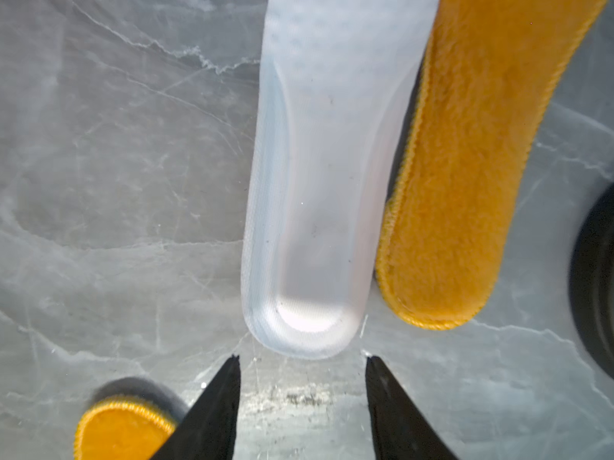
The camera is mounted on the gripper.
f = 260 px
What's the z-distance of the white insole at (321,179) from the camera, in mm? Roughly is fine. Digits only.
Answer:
127
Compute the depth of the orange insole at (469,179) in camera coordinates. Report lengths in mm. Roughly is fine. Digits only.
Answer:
115
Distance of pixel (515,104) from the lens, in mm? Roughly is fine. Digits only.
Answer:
112
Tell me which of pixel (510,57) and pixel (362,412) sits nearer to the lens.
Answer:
pixel (510,57)
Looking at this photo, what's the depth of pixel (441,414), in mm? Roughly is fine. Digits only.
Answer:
137
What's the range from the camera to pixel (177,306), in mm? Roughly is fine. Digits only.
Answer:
135
